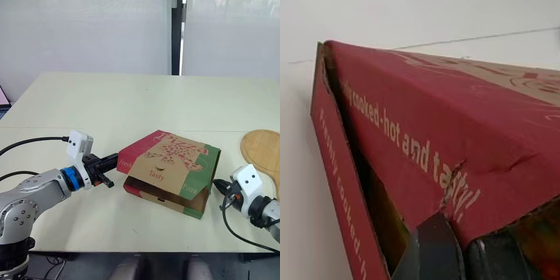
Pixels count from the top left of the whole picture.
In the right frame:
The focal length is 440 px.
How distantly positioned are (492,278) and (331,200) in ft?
0.546

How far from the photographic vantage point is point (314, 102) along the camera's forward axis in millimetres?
250

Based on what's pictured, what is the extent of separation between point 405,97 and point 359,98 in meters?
0.049

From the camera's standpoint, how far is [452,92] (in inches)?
4.89

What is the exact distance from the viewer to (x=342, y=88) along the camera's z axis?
0.206 metres

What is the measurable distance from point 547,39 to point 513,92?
0.366 metres

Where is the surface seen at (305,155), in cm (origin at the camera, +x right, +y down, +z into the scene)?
(-6.2, 0.9, 24.0)

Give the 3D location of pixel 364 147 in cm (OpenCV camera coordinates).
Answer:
(-2.1, 0.3, 17.2)

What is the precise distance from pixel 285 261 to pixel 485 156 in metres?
0.135

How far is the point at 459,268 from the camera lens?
0.070 m

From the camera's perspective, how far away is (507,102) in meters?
0.119

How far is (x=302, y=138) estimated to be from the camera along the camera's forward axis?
249 mm

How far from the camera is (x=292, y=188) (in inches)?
8.69

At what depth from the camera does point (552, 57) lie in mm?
451

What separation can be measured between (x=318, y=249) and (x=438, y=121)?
0.116 m

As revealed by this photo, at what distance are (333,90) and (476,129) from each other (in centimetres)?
14.0

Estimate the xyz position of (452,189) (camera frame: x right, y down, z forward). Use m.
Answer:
(0.007, 0.011, 0.097)

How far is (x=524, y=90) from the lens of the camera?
14.9 cm
